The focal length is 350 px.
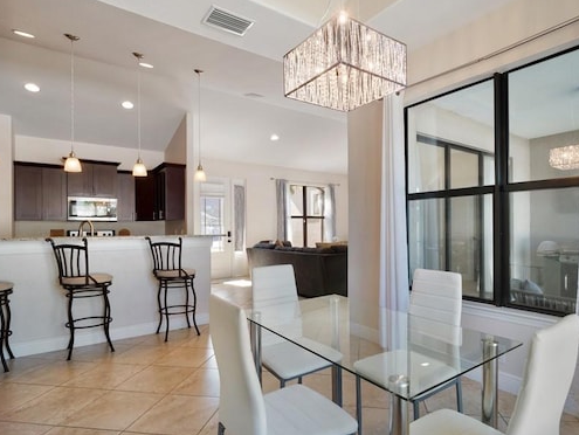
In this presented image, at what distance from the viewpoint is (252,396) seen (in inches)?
46.2

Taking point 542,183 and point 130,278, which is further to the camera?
point 130,278

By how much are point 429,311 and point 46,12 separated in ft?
12.5

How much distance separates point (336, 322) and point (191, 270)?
8.37ft

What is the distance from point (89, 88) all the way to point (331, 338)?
16.9 feet

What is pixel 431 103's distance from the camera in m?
3.22

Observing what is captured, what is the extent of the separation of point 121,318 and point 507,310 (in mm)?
3934

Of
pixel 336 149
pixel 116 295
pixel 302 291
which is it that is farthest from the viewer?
pixel 336 149

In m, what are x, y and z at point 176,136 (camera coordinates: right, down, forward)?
(-1.98, -1.43, 6.45)

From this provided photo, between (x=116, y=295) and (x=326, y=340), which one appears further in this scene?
(x=116, y=295)

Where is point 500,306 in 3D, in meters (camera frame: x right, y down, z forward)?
(1.65, 0.70, 2.52)

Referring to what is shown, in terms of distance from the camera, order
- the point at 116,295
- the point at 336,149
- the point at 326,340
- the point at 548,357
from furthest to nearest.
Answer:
the point at 336,149 > the point at 116,295 > the point at 326,340 > the point at 548,357

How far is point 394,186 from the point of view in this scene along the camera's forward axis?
3.06 m

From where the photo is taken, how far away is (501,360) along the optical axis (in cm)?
247

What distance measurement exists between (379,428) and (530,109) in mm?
2524

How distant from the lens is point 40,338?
12.0 ft

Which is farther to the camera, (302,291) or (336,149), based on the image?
(336,149)

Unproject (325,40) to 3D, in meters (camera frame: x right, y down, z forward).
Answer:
(0.21, -0.95, 1.90)

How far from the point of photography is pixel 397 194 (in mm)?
3059

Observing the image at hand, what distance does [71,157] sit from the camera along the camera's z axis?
4439mm

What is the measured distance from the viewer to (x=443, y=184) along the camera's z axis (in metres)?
3.09

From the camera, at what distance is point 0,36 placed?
3.97 metres

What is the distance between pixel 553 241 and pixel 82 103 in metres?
6.26
